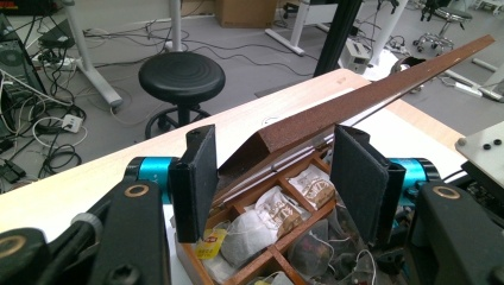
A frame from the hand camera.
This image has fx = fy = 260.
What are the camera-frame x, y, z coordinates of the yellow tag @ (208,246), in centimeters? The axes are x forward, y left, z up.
(23.7, 4.0, -9.6)

